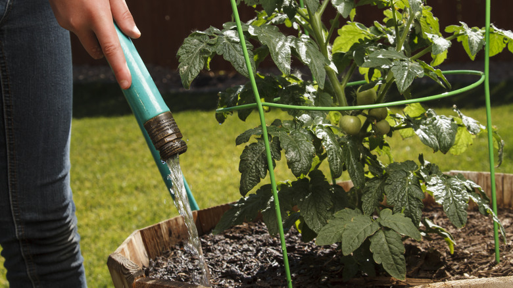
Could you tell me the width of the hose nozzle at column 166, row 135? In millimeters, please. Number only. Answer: 27
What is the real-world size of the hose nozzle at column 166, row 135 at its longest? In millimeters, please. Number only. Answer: 40
